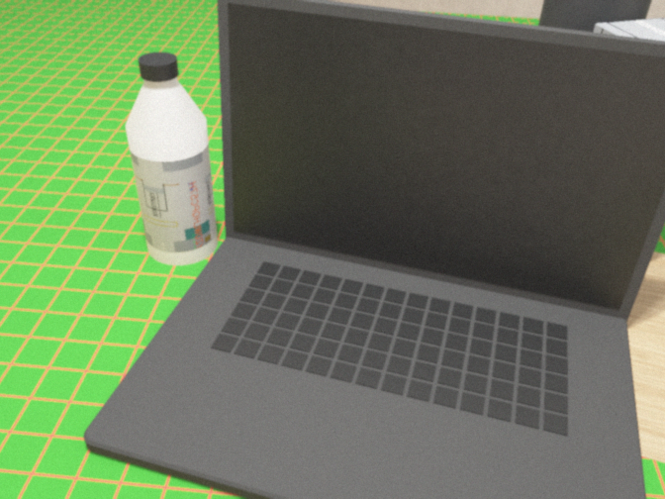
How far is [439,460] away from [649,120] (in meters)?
0.275

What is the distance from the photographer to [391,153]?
51.1 centimetres

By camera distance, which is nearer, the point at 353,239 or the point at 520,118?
the point at 520,118

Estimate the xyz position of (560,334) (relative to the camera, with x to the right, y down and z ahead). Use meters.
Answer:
(0.182, 0.068, 0.509)

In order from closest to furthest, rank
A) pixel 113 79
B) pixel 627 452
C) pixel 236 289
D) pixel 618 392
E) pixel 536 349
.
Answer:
pixel 627 452 → pixel 618 392 → pixel 536 349 → pixel 236 289 → pixel 113 79

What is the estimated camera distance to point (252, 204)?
22.56 inches

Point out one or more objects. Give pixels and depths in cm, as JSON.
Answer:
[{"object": "bottle", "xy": [171, 165], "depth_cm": 52.2}, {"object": "laptop", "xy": [419, 259], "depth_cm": 55.3}]

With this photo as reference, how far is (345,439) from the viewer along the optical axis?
425 mm

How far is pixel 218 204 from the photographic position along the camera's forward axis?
0.666 metres

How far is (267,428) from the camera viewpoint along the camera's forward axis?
0.430 meters

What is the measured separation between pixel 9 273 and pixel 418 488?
40.1 centimetres

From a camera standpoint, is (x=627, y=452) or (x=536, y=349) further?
(x=536, y=349)

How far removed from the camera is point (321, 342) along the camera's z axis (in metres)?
0.494

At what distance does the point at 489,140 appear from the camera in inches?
19.04

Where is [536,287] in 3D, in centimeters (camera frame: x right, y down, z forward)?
(17.1, 3.2, 53.5)

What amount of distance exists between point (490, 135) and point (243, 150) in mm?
206

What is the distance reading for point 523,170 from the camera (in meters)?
0.488

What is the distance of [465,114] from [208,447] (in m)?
0.299
